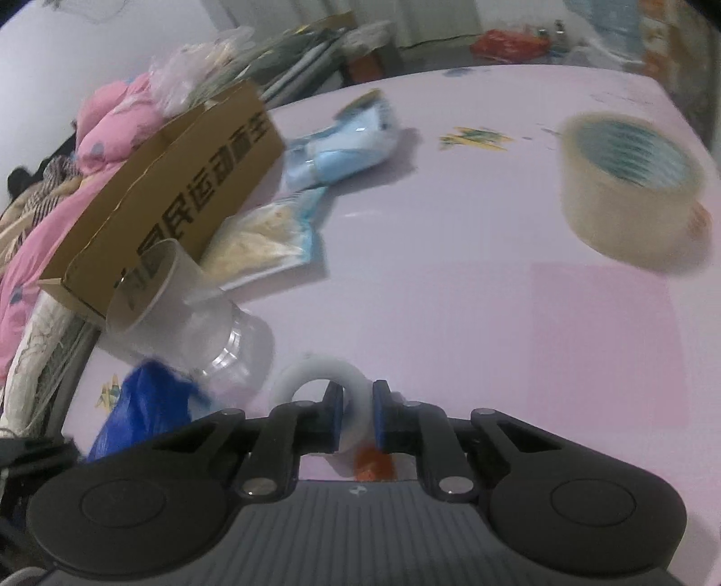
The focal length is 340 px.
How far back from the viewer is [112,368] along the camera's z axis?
28.9 cm

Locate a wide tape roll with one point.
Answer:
(631, 185)

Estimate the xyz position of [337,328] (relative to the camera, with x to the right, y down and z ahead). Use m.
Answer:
(-0.013, 0.012, 0.207)

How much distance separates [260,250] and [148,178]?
5.10 inches

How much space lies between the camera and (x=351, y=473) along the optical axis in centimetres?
15.4

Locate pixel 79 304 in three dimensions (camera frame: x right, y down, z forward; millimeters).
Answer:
(-239, -5, 214)

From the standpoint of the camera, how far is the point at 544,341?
0.153 metres

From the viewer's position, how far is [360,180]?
11.31 inches

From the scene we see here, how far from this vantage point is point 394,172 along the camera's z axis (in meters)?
0.276

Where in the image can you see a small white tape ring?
(316, 374)

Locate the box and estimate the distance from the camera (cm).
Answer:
[180, 180], 26.8 cm

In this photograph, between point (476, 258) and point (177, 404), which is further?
point (476, 258)

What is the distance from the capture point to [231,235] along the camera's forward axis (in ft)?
0.879

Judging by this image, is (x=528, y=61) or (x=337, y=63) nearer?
(x=337, y=63)

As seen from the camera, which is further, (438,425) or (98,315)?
(98,315)

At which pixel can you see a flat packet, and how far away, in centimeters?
(266,244), 24.8 centimeters

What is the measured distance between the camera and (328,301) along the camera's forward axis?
22.2cm

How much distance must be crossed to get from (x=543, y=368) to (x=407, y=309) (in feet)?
0.279

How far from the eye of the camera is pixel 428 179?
254 millimetres

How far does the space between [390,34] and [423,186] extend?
1.736 metres

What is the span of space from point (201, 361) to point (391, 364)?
132 millimetres
